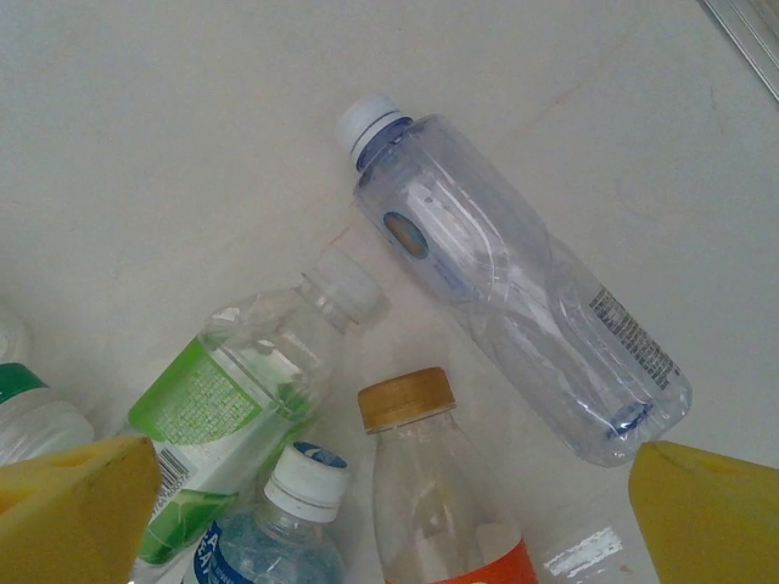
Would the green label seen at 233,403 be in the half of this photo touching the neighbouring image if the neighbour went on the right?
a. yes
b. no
b
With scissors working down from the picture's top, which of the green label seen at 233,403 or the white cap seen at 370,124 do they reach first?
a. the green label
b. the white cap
b
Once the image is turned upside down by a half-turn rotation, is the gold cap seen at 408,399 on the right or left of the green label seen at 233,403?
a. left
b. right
a
